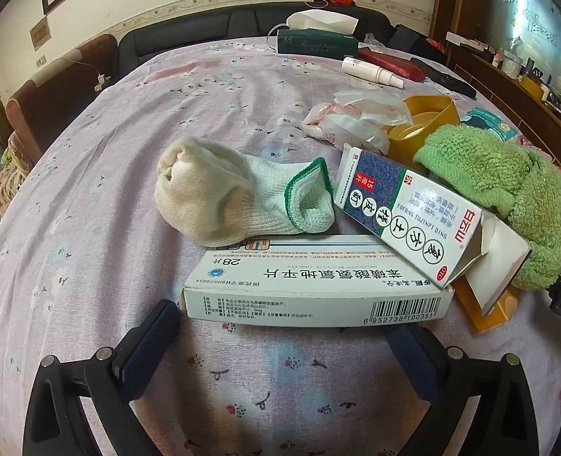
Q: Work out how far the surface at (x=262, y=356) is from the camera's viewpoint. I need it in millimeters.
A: 98
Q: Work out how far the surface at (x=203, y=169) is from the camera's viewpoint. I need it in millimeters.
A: 88
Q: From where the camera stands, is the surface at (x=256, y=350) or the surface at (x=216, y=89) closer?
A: surface at (x=256, y=350)
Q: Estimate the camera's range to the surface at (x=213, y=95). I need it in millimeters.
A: 254
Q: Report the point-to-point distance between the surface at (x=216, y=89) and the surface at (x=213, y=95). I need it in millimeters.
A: 19
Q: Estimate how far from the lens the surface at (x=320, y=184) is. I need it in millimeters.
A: 126
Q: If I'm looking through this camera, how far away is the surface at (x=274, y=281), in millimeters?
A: 86
